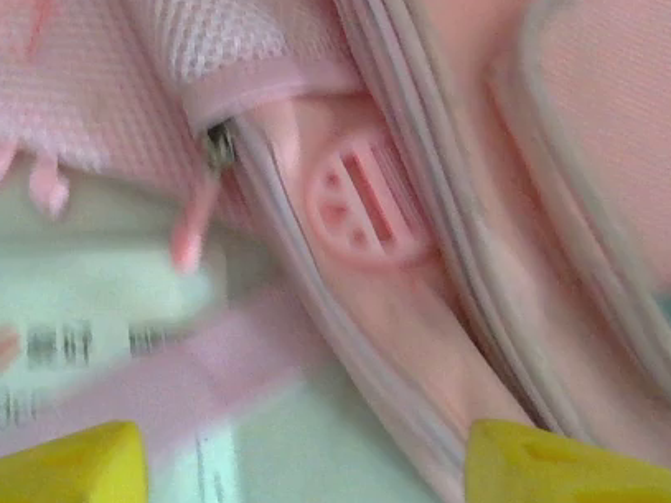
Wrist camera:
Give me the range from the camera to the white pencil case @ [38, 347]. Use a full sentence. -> The distance between the lens and the white pencil case @ [38, 347] is 157 millimeters.
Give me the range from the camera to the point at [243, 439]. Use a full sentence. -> The distance between the lens and the point at [243, 439] is 176 millimeters.
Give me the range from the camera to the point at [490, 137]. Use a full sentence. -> The distance between the lens and the point at [490, 137] is 158 millimeters.
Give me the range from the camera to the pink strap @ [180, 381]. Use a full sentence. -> The distance between the lens and the pink strap @ [180, 381] is 170 millimeters.
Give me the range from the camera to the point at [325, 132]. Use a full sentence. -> The distance between the lens and the point at [325, 132] is 156 millimeters.
